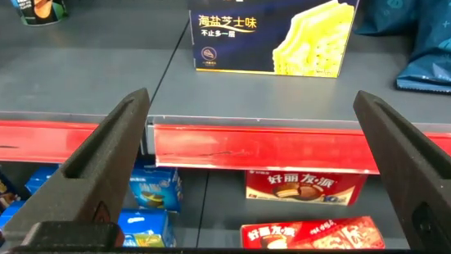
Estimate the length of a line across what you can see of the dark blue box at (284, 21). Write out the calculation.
Real size ≈ 16.5 cm
Endpoints: (190, 19), (352, 23)
Size in the image = √((352 - 190)² + (23 - 19)²) = 162 px
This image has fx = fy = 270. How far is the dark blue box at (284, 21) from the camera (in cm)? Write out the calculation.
Depth = focal length · real size / size in the image = 270 · 16.5 / 162 = 27.5 cm
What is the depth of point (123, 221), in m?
0.47
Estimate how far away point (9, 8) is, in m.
0.50
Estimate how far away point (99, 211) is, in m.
0.07
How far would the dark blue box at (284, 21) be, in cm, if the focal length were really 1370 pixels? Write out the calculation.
Depth = focal length · real size / size in the image = 1370 · 16.5 / 162 = 139.5 cm
